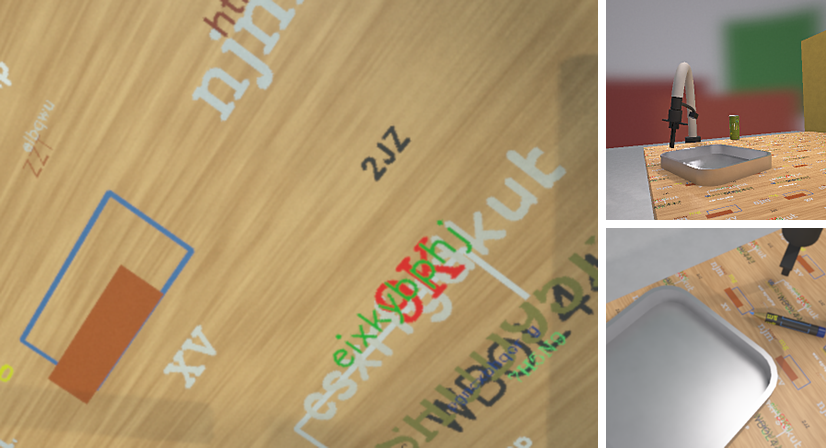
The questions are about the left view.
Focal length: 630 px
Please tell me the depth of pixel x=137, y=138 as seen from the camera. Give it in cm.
14.4 centimetres
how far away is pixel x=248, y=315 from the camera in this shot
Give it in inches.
6.1 inches
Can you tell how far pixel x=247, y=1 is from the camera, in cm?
13.0 centimetres
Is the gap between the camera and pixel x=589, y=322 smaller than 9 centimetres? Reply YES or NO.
NO
